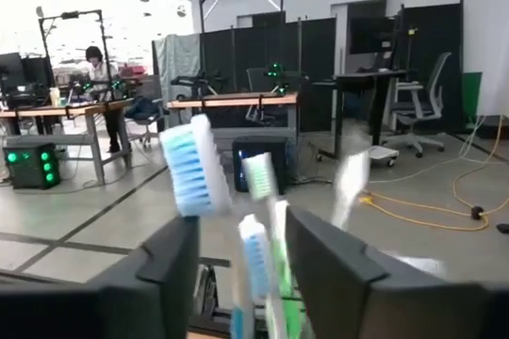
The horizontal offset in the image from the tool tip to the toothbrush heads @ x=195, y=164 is 17 millimetres to the left.
